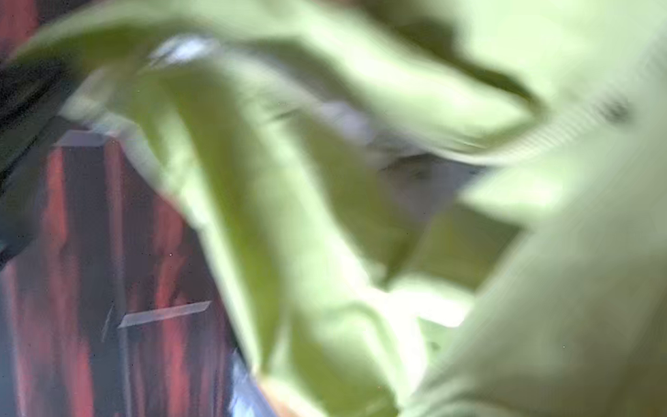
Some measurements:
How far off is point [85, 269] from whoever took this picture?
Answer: 63.0cm.
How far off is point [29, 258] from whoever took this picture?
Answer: 59.9cm.
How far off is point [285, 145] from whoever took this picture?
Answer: 27.5cm.
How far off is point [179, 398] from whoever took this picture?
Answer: 72.6cm.
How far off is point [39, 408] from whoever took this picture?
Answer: 63.9cm.
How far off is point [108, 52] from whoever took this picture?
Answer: 27.0cm.
